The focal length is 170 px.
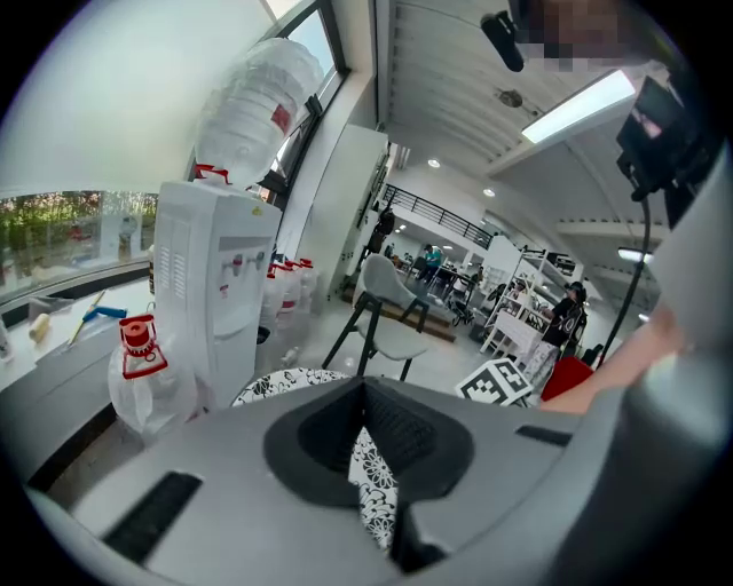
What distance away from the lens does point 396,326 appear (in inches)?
41.21

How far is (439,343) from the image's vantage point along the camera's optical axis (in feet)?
7.199

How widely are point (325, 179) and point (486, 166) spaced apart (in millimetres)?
2579

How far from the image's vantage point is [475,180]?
7.230 ft

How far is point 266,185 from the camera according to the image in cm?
113.6

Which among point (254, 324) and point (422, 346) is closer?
point (254, 324)

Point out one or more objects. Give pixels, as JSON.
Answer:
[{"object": "cushion", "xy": [376, 492]}]

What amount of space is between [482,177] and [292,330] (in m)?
3.370

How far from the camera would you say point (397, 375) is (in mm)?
1257

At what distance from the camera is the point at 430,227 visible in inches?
143.79

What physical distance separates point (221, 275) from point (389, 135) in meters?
3.099

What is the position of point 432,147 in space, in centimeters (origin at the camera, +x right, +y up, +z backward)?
(103.8, 226.1, -209.3)

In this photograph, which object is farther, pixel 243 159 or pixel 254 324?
pixel 254 324

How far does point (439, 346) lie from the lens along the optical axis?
2123 millimetres

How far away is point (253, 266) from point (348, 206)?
3.736 ft

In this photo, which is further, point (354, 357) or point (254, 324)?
point (354, 357)

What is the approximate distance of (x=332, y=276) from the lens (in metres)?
1.575

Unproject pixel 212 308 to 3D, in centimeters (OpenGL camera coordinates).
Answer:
(-41.7, -4.2, -38.3)
